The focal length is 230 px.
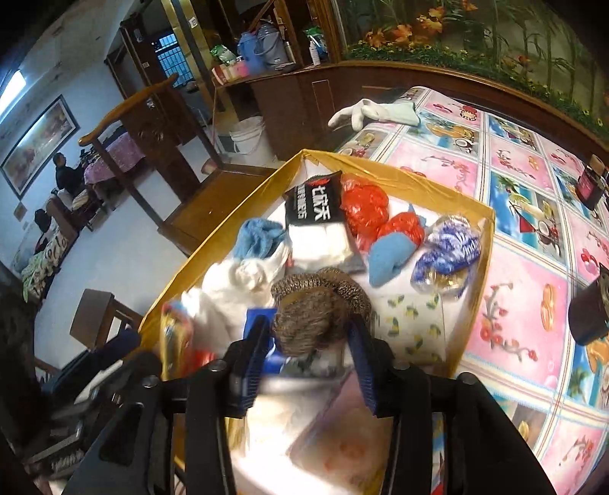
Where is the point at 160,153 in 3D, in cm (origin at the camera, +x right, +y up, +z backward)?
(-54.8, 40.0, -67.6)

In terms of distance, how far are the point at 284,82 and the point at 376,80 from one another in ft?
1.743

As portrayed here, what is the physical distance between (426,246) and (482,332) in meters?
0.090

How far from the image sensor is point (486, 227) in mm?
163

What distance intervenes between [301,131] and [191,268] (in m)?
1.438

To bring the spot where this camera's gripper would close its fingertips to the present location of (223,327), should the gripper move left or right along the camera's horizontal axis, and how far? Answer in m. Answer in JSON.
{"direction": "left", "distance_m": 0.068}

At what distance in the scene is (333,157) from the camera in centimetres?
24.6

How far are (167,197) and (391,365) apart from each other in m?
2.483

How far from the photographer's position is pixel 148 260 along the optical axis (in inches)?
58.90

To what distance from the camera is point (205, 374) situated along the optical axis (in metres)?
0.072

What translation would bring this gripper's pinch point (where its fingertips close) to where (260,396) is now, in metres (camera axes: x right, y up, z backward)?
(-0.035, -0.058, -0.014)

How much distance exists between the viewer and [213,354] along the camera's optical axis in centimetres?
15.1

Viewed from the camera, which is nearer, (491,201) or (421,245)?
(421,245)

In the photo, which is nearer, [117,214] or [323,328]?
[323,328]

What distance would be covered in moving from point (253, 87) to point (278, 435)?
172.3cm

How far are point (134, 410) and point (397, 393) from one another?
9.0cm

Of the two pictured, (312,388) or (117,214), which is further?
(117,214)

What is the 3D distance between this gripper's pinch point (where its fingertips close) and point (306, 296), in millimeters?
30

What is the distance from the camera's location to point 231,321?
177mm

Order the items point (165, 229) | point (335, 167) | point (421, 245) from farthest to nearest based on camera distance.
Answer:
1. point (165, 229)
2. point (335, 167)
3. point (421, 245)

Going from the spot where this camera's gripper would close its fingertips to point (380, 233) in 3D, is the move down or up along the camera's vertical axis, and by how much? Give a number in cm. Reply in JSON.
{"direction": "up", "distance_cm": 6.0}

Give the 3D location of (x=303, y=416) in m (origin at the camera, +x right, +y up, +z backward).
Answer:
(-0.003, -0.101, -0.129)

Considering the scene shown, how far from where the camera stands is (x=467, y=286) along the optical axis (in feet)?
0.511

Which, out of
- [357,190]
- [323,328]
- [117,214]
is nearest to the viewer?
[323,328]

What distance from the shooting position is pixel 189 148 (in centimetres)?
254.1

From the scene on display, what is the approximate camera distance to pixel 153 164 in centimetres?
67.1

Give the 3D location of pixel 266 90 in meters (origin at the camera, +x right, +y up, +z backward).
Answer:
(-0.269, 1.098, -1.197)
